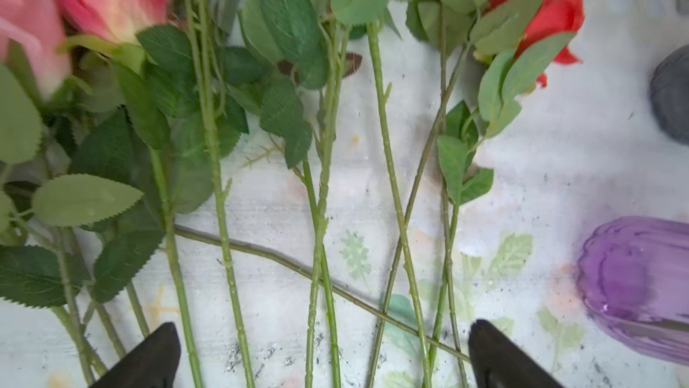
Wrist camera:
Tell me whether the jaws would still fall short of the pink-grey vase near (667, 277) once pushed 4 centimetres along their axis. Reply YES or NO.
YES.

how far left-right is the pink-grey vase near (667, 277) relative to the hand
Roughly is fine.
25 centimetres to the right.

